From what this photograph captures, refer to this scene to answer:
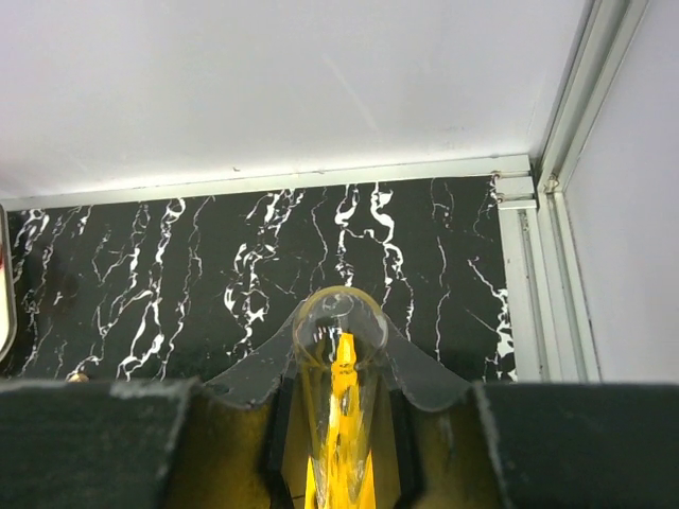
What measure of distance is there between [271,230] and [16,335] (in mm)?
325

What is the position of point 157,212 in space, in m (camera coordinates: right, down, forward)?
(-0.232, -0.058, 0.516)

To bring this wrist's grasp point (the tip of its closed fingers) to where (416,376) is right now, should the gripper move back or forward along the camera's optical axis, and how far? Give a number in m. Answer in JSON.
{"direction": "back", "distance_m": 0.068}

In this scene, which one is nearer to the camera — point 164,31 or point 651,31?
point 651,31

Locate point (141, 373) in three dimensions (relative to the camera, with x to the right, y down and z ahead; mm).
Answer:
(-208, 118, 424)

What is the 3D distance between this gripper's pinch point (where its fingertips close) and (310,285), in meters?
0.280

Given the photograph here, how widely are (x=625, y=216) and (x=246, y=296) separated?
353 mm

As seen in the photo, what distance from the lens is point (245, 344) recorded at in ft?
1.360

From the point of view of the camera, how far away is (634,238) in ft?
1.038

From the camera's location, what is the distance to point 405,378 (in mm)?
81

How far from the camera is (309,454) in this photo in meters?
0.123

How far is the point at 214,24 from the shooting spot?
337mm

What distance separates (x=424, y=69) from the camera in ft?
1.202

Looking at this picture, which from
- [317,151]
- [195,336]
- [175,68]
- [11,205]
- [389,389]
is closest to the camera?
[389,389]

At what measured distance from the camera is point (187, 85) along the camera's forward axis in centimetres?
39.5

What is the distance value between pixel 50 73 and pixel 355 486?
0.459 m

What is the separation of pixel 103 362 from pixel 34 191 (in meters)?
0.303

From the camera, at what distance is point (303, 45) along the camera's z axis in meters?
0.350

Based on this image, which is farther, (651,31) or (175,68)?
(175,68)

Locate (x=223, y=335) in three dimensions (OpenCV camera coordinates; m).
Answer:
(-0.123, 0.078, 0.424)

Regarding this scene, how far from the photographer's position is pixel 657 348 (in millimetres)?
295

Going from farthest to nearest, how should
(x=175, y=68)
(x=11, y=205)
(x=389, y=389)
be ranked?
(x=11, y=205)
(x=175, y=68)
(x=389, y=389)

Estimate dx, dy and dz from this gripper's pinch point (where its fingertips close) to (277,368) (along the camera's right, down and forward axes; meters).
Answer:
(-0.012, 0.004, -0.062)

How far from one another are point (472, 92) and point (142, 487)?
0.419 m

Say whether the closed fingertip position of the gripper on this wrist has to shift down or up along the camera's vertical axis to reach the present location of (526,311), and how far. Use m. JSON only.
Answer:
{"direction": "down", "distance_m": 0.029}

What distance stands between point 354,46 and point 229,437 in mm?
363

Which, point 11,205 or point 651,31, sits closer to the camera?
point 651,31
